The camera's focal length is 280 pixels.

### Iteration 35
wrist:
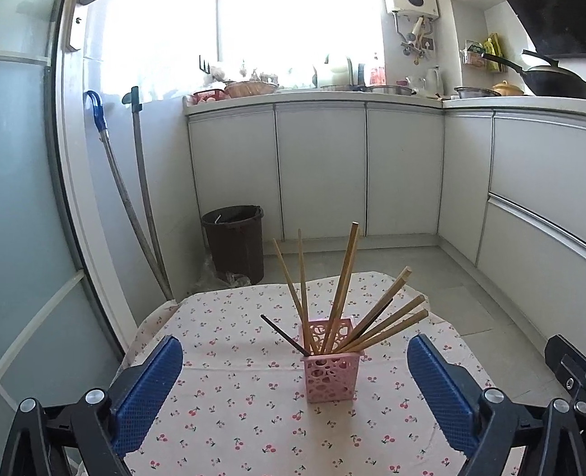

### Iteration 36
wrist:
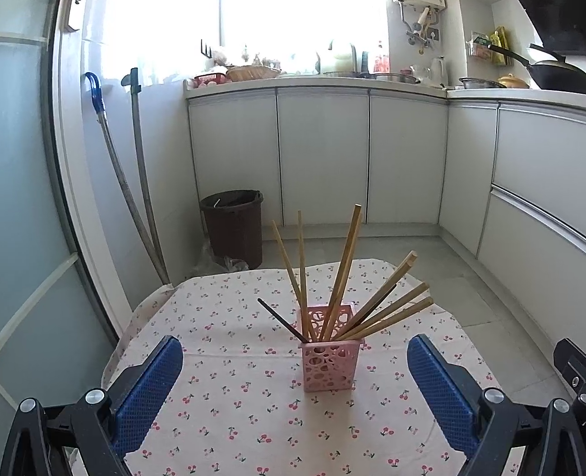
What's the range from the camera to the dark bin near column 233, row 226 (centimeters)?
Approximately 103.8 cm
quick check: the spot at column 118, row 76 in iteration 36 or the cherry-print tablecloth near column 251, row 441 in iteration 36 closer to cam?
The cherry-print tablecloth near column 251, row 441 in iteration 36
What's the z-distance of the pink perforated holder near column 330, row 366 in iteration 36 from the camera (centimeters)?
Approximately 31.3 cm
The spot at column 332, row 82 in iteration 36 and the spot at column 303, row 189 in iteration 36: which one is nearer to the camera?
The spot at column 332, row 82 in iteration 36
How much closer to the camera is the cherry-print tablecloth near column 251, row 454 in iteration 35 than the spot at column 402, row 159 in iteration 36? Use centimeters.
93.4 cm
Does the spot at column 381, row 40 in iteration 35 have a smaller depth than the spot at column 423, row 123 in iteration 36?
Nope
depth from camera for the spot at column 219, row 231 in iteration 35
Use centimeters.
Approximately 104.1 cm
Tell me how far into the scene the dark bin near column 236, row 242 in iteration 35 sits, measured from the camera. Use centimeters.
Approximately 105.1 cm
